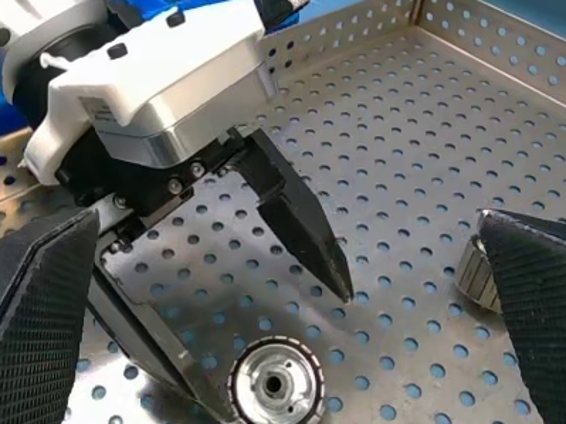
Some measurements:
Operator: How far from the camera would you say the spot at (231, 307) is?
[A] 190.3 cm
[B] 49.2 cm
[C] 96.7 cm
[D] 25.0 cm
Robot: [D] 25.0 cm
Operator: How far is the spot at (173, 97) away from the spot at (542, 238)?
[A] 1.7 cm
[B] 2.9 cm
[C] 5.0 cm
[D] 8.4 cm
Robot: [D] 8.4 cm
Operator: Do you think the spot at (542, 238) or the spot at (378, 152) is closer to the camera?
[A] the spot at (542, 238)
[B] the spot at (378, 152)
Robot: [A] the spot at (542, 238)
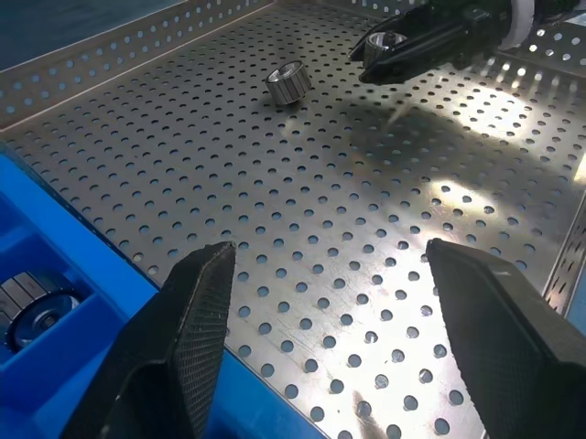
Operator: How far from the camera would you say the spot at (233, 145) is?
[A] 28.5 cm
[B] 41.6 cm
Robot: [A] 28.5 cm
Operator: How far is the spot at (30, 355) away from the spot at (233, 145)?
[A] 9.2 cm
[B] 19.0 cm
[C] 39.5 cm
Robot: [B] 19.0 cm
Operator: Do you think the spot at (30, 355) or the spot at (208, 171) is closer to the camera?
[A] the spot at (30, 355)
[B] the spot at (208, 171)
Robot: [A] the spot at (30, 355)
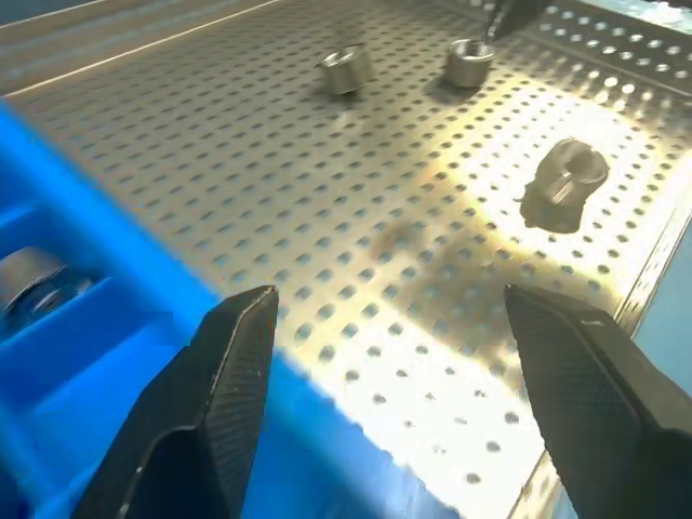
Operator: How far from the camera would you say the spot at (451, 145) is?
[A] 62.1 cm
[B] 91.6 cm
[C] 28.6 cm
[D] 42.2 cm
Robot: [C] 28.6 cm
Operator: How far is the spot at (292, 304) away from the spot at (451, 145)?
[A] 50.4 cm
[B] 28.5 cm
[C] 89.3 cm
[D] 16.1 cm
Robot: [D] 16.1 cm
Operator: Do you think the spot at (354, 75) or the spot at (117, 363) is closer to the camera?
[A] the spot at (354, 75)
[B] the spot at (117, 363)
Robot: [B] the spot at (117, 363)
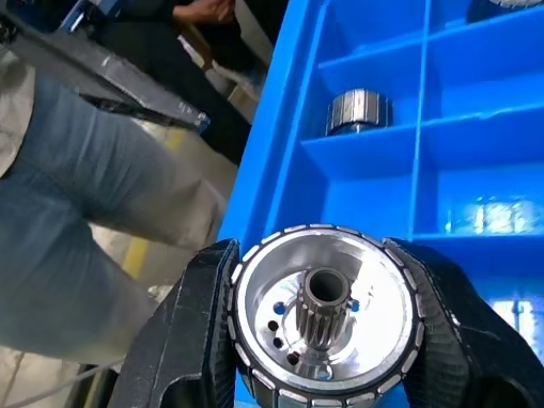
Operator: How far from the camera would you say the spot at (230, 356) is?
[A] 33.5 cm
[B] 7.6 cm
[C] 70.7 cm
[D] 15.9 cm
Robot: [B] 7.6 cm
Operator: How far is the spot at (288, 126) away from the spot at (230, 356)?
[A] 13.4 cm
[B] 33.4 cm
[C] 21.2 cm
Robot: [A] 13.4 cm
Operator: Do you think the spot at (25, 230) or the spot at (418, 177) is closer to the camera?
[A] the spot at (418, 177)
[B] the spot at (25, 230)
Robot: [A] the spot at (418, 177)
